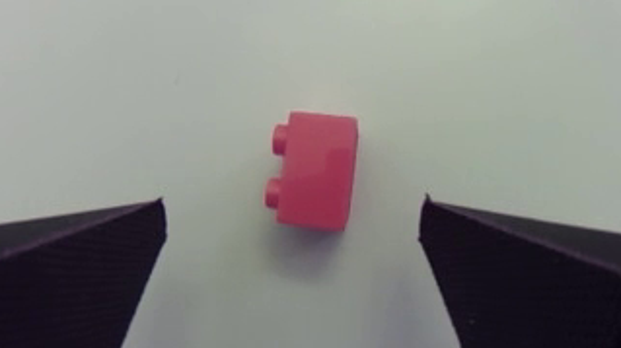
- Has the point at (x=324, y=245) got more than 30 centimeters of space between it and the camera?
- No
- Has the point at (x=195, y=92) got more than 7 centimeters of space between it and the camera?
- Yes
- Has the point at (x=150, y=304) got more than 7 centimeters of space between it and the camera?
- Yes
